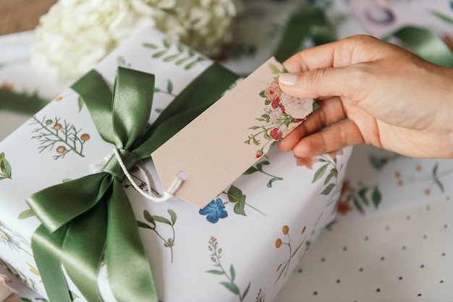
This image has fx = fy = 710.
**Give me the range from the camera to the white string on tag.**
Estimated at 514 millimeters.

